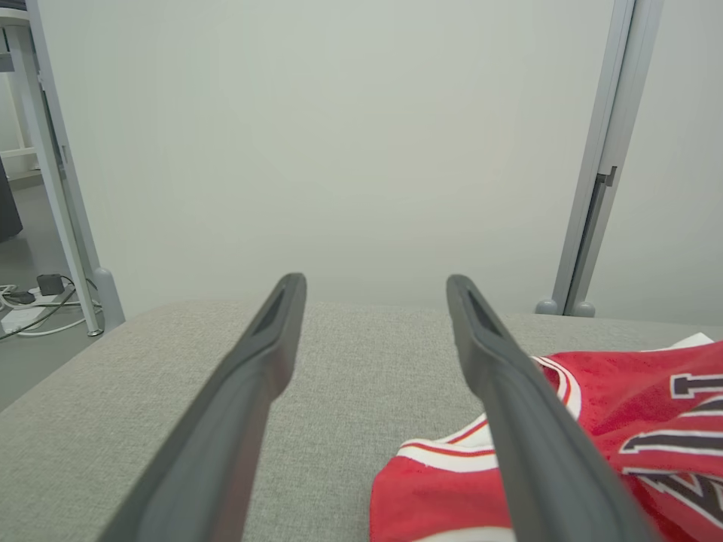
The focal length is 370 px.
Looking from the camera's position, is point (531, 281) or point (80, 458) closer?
point (80, 458)

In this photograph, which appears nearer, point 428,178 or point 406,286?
point 428,178

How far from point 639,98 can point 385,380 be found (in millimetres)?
594

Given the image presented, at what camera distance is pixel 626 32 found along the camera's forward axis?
0.506m

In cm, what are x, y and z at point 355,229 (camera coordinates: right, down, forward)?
(-1.0, -8.0, 70.4)

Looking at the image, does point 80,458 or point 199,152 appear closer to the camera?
point 80,458

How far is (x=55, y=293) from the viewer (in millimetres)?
1156

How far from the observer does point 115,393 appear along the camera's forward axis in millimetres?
321

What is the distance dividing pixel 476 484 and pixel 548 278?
570 mm

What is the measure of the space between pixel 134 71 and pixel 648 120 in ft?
2.857

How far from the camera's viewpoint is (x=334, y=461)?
9.72 inches

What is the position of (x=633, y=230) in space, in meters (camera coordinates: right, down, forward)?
(0.484, -0.071, 0.617)

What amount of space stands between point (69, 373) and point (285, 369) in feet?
1.267

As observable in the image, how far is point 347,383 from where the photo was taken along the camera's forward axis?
31.4 centimetres

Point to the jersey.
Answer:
(697,421)

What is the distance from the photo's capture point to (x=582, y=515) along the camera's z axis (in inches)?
1.94

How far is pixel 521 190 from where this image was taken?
623 mm

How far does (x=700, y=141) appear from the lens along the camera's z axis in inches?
21.25
